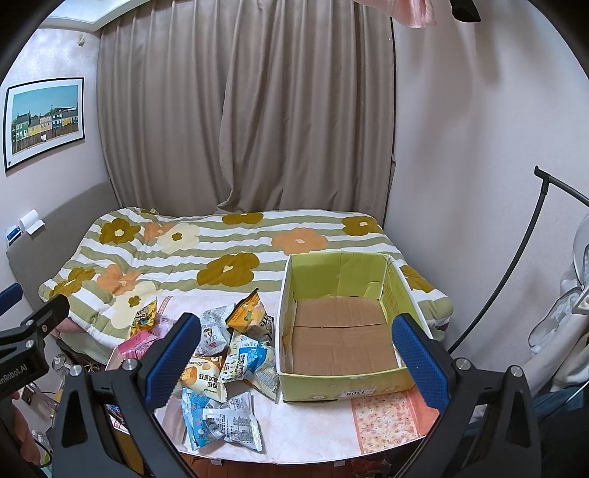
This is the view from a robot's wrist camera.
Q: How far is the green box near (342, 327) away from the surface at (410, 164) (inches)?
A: About 45.1 in.
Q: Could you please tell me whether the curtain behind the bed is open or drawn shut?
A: Drawn shut
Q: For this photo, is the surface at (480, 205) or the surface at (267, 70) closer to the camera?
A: Pretty sure it's the surface at (480, 205).
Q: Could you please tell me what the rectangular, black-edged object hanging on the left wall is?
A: It is a framed picture showing a row of buildings under a blue sky.
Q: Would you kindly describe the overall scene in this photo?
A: A two-armed robot with blue-padded grippers is working at a table covered with a light cloth, where an open cardboard box sits beside a pile of snack-style packages. Behind the table is a bed with a striped, flowered cover, in front of a tall grey-brown curtain. A framed picture hangs on the wall to the left.
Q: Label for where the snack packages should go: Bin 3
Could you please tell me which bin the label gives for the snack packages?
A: The snack packages should go in Bin 3.
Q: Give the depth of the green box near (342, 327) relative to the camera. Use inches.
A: 18.5 in from the camera.
